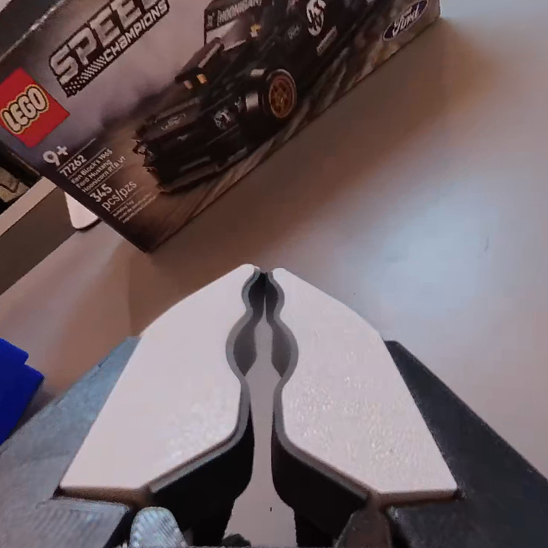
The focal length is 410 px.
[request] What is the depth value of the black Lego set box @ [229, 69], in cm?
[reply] 24.9
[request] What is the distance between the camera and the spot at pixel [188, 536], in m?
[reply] 0.159
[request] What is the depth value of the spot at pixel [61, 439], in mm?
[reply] 68
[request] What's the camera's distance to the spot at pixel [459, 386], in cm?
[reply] 15.1
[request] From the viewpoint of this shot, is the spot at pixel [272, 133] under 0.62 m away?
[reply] yep
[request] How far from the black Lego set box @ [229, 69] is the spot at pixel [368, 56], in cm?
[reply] 10.0
